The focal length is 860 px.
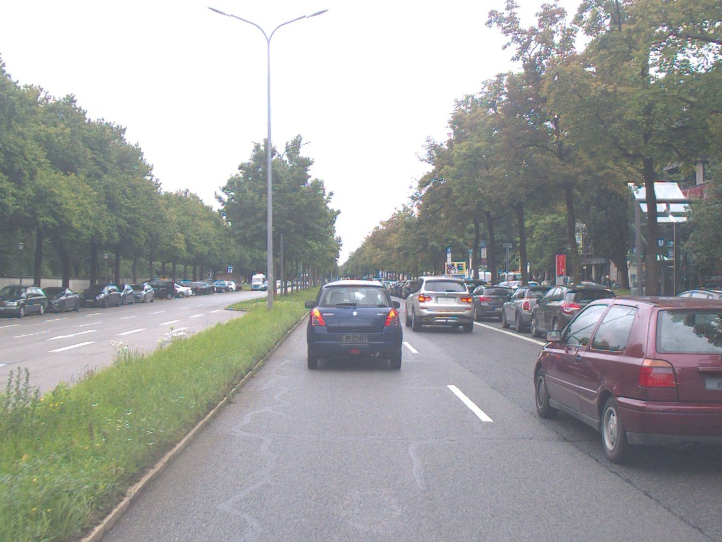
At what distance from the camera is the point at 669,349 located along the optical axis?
660cm

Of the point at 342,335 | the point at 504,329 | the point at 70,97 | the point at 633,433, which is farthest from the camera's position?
the point at 70,97

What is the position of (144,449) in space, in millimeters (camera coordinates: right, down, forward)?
(-1617, 1274, 6396)

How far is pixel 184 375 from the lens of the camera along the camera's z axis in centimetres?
956

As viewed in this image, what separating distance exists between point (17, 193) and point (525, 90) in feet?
75.1

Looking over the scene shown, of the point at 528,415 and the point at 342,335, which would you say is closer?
the point at 528,415

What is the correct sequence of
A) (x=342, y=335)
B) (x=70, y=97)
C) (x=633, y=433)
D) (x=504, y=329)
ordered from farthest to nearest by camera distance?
(x=70, y=97) > (x=504, y=329) > (x=342, y=335) > (x=633, y=433)

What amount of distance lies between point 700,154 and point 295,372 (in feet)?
49.6

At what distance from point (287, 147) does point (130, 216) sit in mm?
15206

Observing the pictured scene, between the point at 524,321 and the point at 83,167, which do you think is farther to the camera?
the point at 83,167

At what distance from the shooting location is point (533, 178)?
31922mm

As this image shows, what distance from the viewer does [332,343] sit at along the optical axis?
1395 cm

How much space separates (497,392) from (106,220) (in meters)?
48.5

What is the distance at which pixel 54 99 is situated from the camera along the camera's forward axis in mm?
56563

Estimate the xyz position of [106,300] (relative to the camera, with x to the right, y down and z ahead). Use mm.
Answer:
(-16740, 1882, 56351)

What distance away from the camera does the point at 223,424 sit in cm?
902

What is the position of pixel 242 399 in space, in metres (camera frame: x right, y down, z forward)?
(-1.53, 1.57, 11.01)

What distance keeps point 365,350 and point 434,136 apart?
40774mm

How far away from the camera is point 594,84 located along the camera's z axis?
22038 mm

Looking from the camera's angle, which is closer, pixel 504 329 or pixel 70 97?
pixel 504 329

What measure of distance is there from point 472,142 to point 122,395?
33222 millimetres

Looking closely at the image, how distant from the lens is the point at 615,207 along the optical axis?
74890 mm

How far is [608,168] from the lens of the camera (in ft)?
95.2
